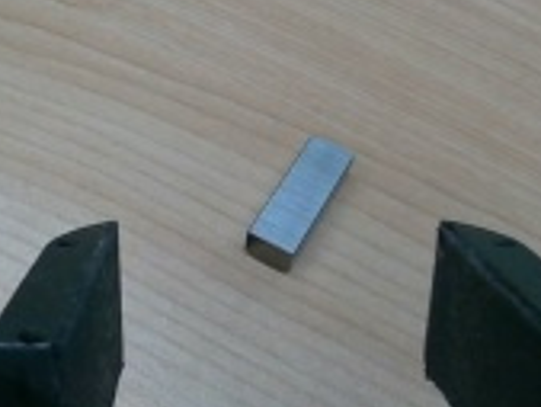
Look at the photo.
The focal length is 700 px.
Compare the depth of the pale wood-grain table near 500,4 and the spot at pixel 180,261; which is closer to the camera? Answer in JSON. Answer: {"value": "spot at pixel 180,261"}
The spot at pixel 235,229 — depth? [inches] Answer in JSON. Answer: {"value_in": 6.8}
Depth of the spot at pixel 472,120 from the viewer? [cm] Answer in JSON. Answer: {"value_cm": 20.5}
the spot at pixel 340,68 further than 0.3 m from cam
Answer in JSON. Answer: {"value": false}
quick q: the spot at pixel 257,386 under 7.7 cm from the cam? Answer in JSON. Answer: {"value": false}
